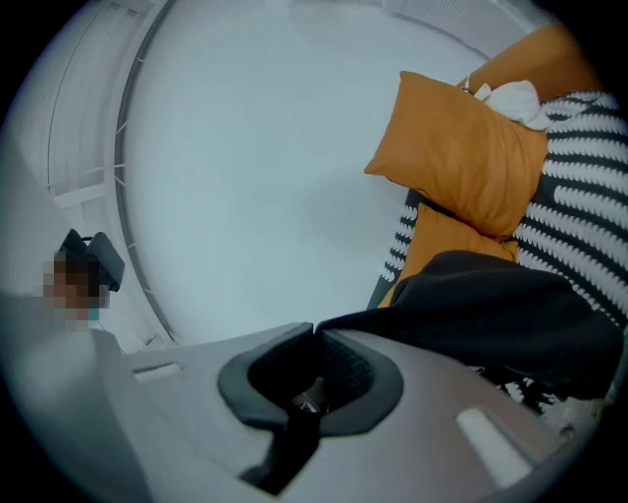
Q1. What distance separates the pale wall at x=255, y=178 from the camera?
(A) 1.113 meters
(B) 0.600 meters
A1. (B)

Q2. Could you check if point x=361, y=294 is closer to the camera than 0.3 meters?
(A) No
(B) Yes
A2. (A)

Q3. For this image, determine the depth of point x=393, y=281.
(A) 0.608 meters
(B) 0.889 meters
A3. (A)

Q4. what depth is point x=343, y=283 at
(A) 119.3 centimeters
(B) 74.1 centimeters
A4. (B)

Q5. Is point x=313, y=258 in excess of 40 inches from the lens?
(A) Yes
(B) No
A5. (B)

